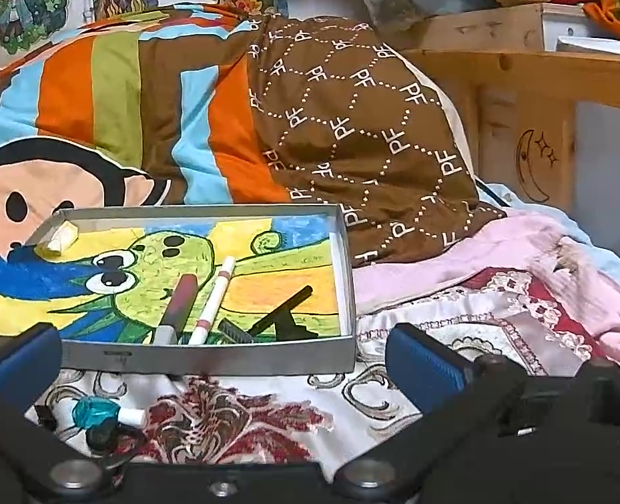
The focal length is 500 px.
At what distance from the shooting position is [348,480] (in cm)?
5.9

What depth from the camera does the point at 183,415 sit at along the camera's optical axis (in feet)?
1.204

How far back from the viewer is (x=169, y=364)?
1.387 ft

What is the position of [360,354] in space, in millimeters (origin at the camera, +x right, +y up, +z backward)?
(48, -94, -452)

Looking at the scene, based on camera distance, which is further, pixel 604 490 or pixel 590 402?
pixel 590 402

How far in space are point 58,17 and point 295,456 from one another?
188.5 cm

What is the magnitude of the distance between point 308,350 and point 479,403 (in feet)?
1.127

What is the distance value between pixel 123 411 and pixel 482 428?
0.353 metres

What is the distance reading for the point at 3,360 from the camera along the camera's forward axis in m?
0.090

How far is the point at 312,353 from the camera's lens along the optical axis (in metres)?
0.417

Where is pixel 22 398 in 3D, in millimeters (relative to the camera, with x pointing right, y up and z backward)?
(-63, -34, -95)

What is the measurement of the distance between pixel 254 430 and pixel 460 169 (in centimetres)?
53.8

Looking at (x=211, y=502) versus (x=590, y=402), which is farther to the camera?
(x=590, y=402)

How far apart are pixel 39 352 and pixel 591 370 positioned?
12.4cm

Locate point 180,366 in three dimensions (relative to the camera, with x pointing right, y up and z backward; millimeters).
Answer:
(-112, -102, -424)

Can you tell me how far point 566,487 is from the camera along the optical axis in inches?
2.14

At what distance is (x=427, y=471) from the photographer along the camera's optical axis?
62 mm

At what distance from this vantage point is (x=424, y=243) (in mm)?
651

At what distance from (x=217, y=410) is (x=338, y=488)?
336mm

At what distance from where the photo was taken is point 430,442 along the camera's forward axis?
6.8cm
